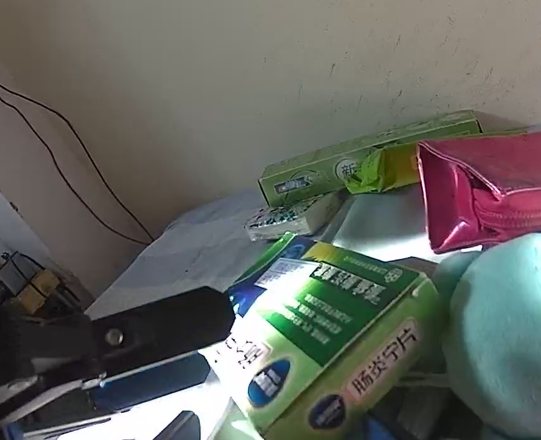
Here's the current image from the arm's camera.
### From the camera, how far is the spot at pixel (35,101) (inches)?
Roughly 27.4 inches

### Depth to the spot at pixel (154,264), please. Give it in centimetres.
Roughly 55.9 centimetres

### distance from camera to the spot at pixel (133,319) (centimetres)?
Roughly 12.3 centimetres

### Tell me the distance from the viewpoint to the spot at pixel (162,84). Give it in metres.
Roughly 0.554 metres

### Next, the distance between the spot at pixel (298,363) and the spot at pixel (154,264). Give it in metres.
Roughly 0.435 metres

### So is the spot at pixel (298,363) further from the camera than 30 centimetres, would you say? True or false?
False

